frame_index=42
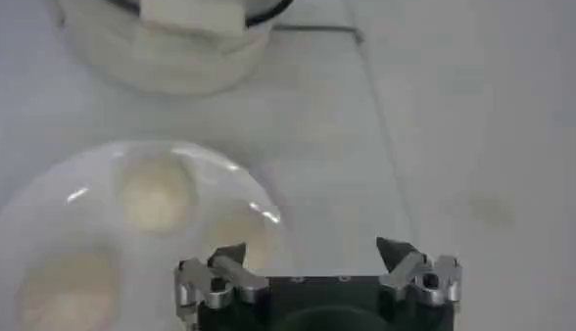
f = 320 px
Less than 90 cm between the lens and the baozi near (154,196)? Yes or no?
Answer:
yes
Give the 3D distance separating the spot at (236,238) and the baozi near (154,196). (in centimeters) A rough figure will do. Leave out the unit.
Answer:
11
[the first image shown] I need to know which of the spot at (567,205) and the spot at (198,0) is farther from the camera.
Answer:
spot at (567,205)
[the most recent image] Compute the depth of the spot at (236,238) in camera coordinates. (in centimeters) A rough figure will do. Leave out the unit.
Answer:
40
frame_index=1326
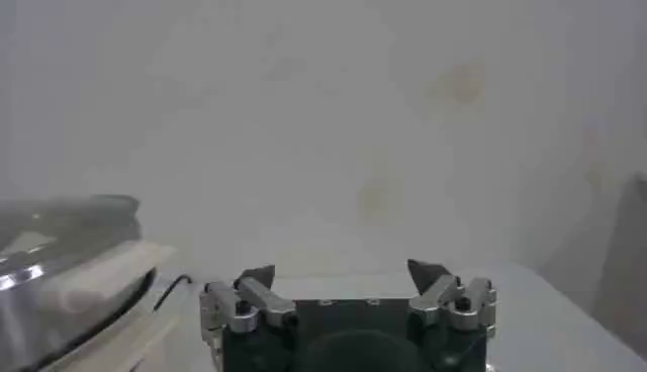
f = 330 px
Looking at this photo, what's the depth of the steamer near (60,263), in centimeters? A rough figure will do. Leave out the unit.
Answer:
21
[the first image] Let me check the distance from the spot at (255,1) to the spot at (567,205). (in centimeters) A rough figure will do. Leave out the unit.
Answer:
80
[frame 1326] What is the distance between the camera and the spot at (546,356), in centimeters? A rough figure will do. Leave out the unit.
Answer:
37
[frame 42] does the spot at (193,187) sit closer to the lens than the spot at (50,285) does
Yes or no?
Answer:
no
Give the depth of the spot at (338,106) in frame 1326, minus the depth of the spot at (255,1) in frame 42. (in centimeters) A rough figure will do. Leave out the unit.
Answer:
25
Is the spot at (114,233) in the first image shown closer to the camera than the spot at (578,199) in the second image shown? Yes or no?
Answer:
yes
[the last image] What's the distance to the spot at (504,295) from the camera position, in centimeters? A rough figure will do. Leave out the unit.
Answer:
50
